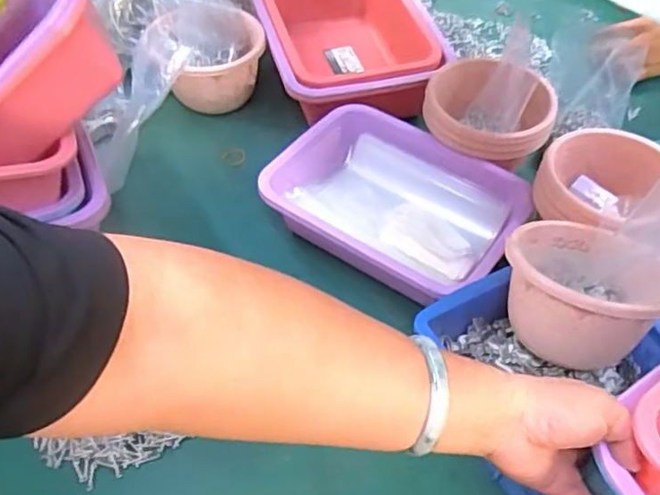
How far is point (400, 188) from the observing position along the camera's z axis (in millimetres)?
710

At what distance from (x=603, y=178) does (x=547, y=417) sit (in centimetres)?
43.4

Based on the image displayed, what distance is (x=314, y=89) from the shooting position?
2.392 feet

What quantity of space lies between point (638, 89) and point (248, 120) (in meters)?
0.562

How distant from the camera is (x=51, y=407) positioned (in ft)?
0.746

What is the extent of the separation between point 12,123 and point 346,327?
397mm

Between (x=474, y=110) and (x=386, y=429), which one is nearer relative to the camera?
(x=386, y=429)

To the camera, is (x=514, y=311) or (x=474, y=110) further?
(x=474, y=110)

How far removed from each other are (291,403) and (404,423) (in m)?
0.067

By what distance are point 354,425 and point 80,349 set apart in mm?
138

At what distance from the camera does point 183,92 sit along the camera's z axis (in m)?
0.783

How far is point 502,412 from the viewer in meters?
0.316

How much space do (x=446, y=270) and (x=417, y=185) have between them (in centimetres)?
12.5

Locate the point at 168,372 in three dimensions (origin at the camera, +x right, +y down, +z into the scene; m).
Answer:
(-0.069, 0.055, 0.252)

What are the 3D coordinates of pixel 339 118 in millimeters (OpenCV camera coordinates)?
(13, -145, 711)

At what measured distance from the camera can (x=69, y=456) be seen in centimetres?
51.3

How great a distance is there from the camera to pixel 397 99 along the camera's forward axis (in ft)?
2.444

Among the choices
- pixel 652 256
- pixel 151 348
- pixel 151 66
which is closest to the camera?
pixel 151 348

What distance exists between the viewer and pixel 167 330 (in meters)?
0.250

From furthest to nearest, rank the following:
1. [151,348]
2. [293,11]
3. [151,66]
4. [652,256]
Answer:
1. [293,11]
2. [151,66]
3. [652,256]
4. [151,348]

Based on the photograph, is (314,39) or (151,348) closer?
(151,348)

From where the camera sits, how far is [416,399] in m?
0.297

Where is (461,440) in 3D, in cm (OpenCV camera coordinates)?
(7.5, 11.1, 31.8)
